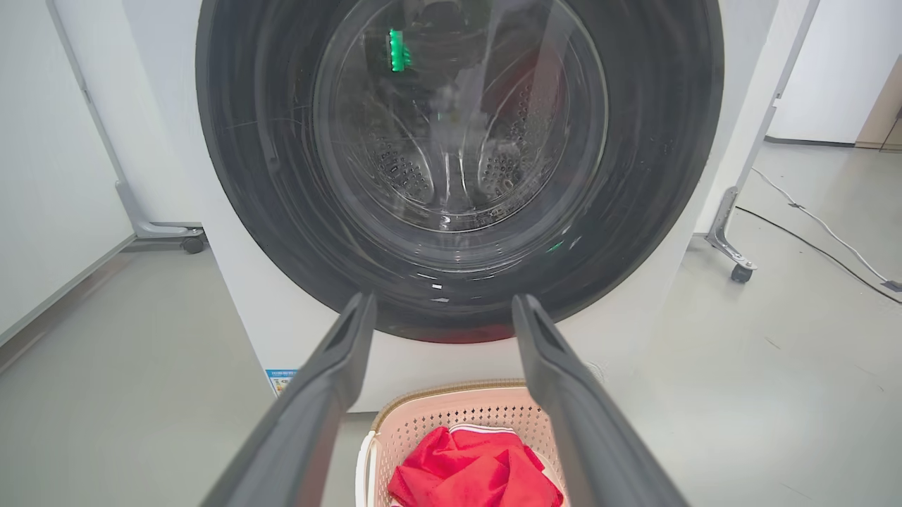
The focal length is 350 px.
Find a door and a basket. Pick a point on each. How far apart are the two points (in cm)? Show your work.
Door: pixel (247, 177), depth ≈ 31.8 cm
Basket: pixel (451, 390), depth ≈ 46.3 cm
Difference across the image ≈ 32.0 cm
Depth difference = 46.3 − 31.8 = 14.5 cm
Distance = √(difference across the image² + depth difference²) = √(32.0² + 14.5²) = 35.1 cm
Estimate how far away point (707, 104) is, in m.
0.280
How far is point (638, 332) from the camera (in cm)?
48.6
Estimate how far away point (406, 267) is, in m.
0.402
